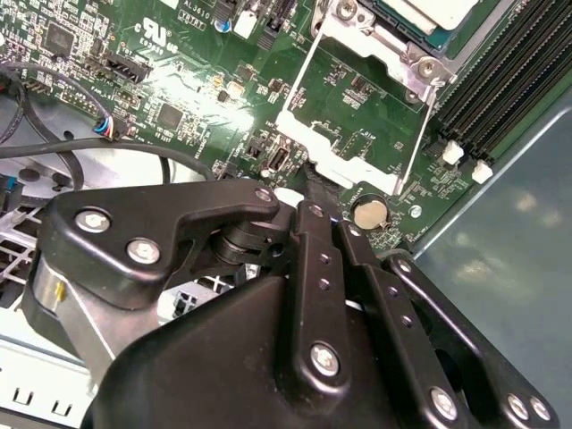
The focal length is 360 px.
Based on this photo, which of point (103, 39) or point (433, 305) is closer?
point (433, 305)

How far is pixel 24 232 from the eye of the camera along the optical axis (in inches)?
7.28

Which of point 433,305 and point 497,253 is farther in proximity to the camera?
point 497,253

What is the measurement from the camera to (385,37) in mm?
155

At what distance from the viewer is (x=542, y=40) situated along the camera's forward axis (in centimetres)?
16.0

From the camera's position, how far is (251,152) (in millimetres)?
192

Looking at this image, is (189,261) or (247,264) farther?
(247,264)

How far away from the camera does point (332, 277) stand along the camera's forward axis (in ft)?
0.287

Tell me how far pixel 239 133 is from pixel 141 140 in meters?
0.053

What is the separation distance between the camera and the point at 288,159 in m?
0.195

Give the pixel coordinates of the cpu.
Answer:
(424, 10)

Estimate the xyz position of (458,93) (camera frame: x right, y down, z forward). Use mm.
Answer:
(85, -58, 172)

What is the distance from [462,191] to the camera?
20.4 centimetres

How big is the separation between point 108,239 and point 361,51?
134 millimetres

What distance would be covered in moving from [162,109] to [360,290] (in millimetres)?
139

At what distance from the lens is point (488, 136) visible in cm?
18.2

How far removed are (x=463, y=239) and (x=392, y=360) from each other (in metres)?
0.140

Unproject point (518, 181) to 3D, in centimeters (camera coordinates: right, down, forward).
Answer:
(11.8, -1.6, 17.7)
